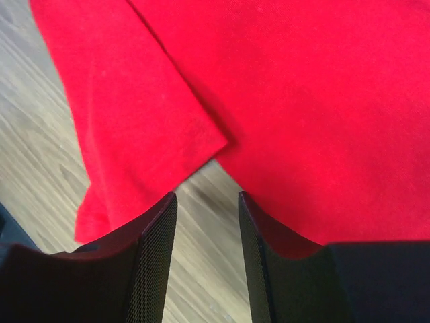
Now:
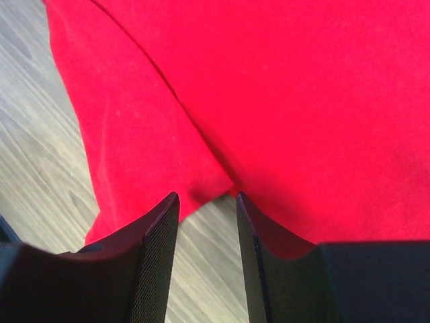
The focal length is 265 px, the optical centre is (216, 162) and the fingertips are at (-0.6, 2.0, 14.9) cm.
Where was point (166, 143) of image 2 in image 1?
[155, 103]
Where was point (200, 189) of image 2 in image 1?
[193, 151]
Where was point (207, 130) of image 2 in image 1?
[199, 85]
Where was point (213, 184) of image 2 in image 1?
[207, 144]
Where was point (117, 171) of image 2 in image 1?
[105, 136]
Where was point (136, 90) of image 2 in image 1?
[122, 46]
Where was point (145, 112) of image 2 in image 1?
[132, 70]
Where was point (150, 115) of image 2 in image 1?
[138, 72]
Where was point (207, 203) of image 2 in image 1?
[201, 167]
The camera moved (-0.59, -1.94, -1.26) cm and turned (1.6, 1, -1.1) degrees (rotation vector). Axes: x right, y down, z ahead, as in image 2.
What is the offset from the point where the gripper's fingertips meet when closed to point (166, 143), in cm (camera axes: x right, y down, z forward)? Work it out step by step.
Same point in image 1: (155, 103)
Lens distortion: small
Without the rotation = (155, 103) rotated by (-1.6, -1, 1.1) degrees = (152, 109)
Shift in y = 109 - 143 = -34 px
Pixels from centre = 109 - 162 = -53 px
Depth = (focal length · move down - pixels from centre · move ahead) / shift = (265 · (-1.94) - (-53) · (-1.26)) / (-34) = (-514.1 - 66.78) / (-34) = -580.88 / (-34) = 17.1 cm
Right of the camera = (x - centre x) · depth / focal length = (166 - 216) · 17.1 / 265 = -3.2 cm
Down from the camera = (y - centre y) · depth / focal length = (143 - 162) · 17.1 / 265 = -1.2 cm
Offset = (right, down, depth) - fingertips = (-3.2, -1.2, 17.1) - (-0.6, 2.0, 14.9) = (-2.6, -3.2, 2.2) cm
Between the fingers? no
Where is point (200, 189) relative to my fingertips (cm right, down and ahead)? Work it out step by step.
Same point in image 1: (193, 151)
Lens distortion: small
Without the rotation = (193, 151) rotated by (-1.6, -1, 1.1) degrees = (188, 158)
Shift in y = 158 - 189 = -31 px
Pixels from centre = 158 - 162 = -4 px
Depth = (focal length · move down - pixels from centre · move ahead) / shift = (265 · (-1.94) - (-4) · (-1.26)) / (-31) = (-514.1 - 5.04) / (-31) = -519.14 / (-31) = 16.7 cm
Right of the camera = (x - centre x) · depth / focal length = (200 - 216) · 16.7 / 265 = -1.0 cm
Down from the camera = (y - centre y) · depth / focal length = (189 - 162) · 16.7 / 265 = 1.7 cm
Offset = (right, down, depth) - fingertips = (-1.0, 1.7, 16.7) - (-0.6, 2.0, 14.9) = (-0.4, -0.3, 1.8) cm
Between the fingers? maybe
